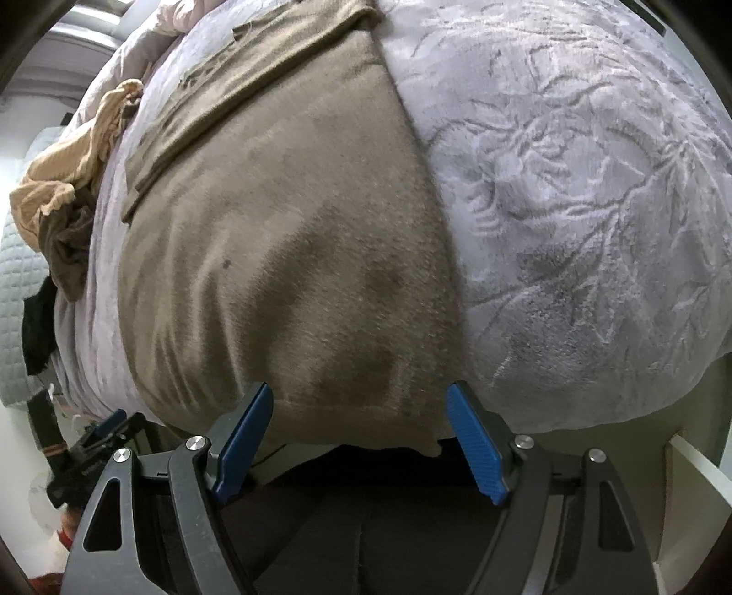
Is it pixel (x=369, y=436) or pixel (x=385, y=243) that's closer to the camera? Format: JSON
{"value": "pixel (x=385, y=243)"}
Is it pixel (x=481, y=229) or pixel (x=191, y=210) that's closer to the camera? Format: JSON
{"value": "pixel (x=481, y=229)"}
Is it pixel (x=327, y=87) or pixel (x=197, y=196) that's closer to the camera? Format: JSON
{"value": "pixel (x=327, y=87)"}
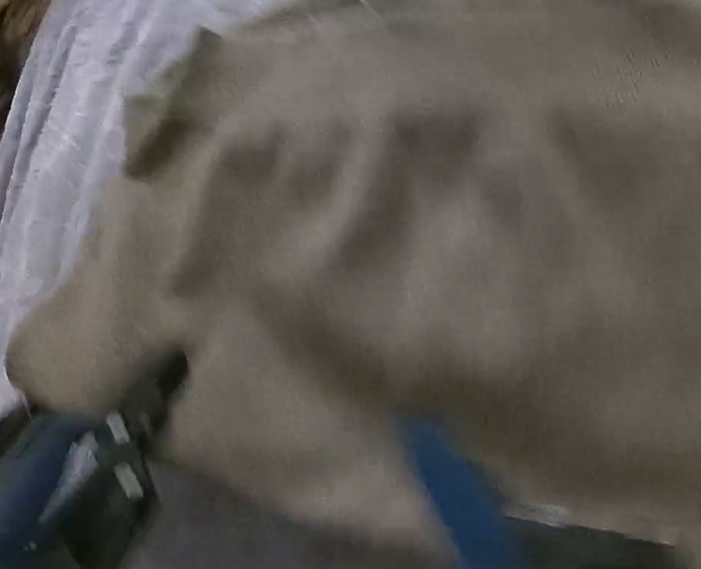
Is it pixel (x=471, y=248) or pixel (x=277, y=197) that's closer to the camera? Format: JSON
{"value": "pixel (x=471, y=248)"}
Is it pixel (x=294, y=315) or pixel (x=538, y=309) that's closer to the camera? Format: JSON
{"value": "pixel (x=538, y=309)"}
Is it pixel (x=230, y=69) or pixel (x=160, y=368) that's closer to the camera? Format: JSON
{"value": "pixel (x=160, y=368)"}
